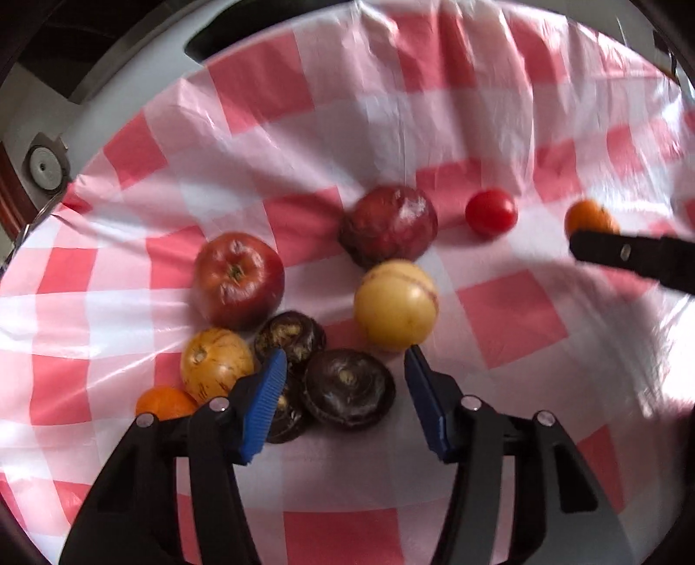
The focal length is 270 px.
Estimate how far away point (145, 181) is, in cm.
15.0
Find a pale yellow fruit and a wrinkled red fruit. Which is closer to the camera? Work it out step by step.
Pale yellow fruit: pixel (395, 306), depth ≈ 11.5 cm
Wrinkled red fruit: pixel (388, 226), depth ≈ 14.3 cm
Comparison: 11.5 < 14.3
Closer: pale yellow fruit
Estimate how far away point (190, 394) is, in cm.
12.1
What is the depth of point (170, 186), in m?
0.157
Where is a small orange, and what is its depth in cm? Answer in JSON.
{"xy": [164, 402], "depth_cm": 11.6}
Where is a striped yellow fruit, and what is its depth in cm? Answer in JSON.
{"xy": [215, 370], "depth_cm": 12.1}
